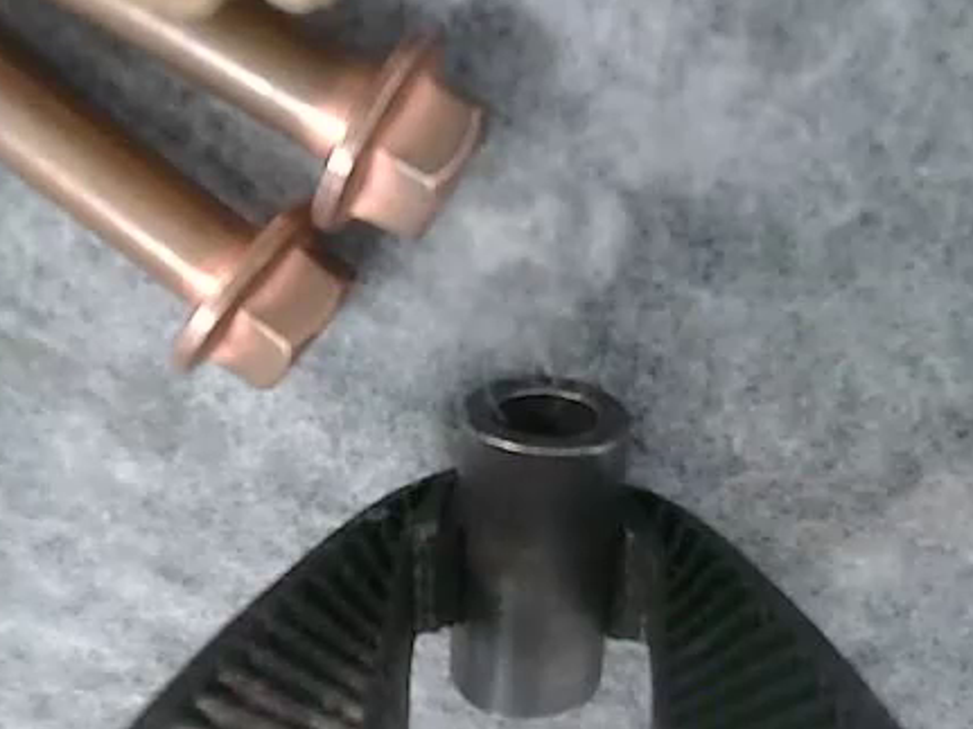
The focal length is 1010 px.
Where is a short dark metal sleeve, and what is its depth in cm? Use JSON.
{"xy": [542, 441], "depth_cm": 10.2}
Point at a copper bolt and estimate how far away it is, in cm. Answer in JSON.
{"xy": [260, 292], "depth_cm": 9.5}
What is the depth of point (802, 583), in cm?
12.5
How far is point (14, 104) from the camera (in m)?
0.093
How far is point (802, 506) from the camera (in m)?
0.121
